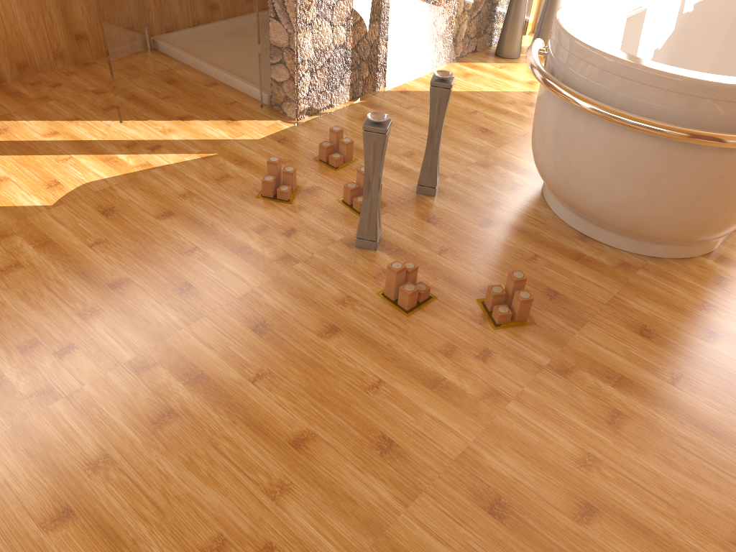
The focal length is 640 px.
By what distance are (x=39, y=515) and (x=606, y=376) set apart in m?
1.48

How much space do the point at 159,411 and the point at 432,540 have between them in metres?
0.75

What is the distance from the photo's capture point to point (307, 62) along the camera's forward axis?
277 centimetres

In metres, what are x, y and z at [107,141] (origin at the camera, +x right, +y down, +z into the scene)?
(-1.10, -0.56, 2.68)

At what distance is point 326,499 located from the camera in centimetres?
146

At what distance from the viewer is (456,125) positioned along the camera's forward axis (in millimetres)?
3020

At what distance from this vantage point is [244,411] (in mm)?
1638

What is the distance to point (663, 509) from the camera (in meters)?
1.49

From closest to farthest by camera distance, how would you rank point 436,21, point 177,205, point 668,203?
point 668,203 < point 177,205 < point 436,21

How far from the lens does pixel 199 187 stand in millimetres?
2452

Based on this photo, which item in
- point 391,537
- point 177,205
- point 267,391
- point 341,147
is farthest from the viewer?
point 341,147

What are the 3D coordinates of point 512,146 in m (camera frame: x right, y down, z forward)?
(0.66, -0.58, 2.88)

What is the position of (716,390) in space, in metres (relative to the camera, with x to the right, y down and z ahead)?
(0.98, 0.32, 1.80)

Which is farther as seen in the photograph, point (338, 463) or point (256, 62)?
point (256, 62)

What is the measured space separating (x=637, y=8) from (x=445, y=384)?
1.87 metres

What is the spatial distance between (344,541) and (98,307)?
1.04 m

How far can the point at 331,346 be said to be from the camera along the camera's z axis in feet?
6.03

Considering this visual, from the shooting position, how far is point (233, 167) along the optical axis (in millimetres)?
2591

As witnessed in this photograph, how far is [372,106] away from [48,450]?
2.18 meters

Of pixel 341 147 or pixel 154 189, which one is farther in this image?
pixel 341 147

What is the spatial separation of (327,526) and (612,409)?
836 mm

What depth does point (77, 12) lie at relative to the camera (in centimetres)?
318

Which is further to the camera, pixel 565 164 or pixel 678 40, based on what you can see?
pixel 678 40
